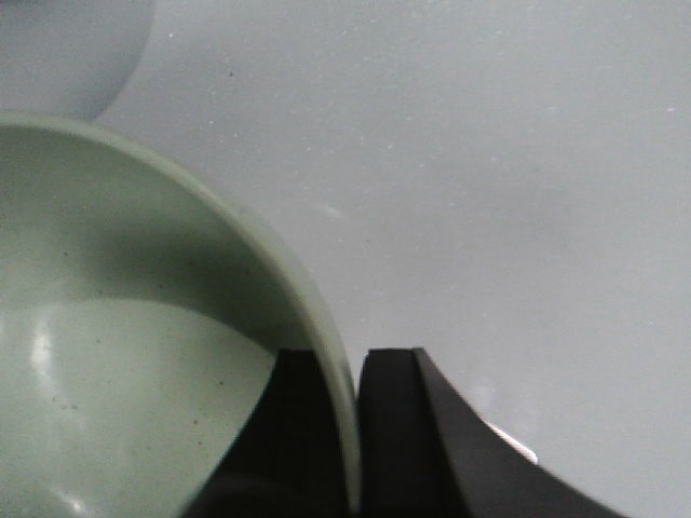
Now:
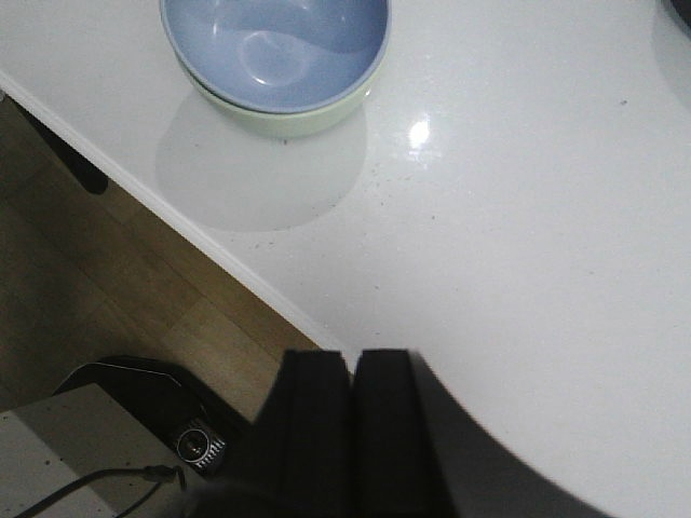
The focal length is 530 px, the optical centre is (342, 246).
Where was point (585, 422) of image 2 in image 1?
out of view
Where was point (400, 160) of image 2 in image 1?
hidden
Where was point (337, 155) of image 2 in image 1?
hidden
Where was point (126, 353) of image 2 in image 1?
hidden
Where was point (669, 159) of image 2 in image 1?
out of view
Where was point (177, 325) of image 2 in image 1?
hidden
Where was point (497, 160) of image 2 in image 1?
[629, 429]
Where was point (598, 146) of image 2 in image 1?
out of view
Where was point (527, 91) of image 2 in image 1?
[684, 261]
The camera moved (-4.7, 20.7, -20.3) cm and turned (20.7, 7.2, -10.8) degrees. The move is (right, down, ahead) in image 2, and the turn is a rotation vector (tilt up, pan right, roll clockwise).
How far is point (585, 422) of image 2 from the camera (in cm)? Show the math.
Same point in image 1: out of view, so can't triangulate
Depth by eye ≈ 31.0 cm
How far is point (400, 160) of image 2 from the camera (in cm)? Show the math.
Same point in image 1: hidden, so can't triangulate
Depth by eye ≈ 36.6 cm
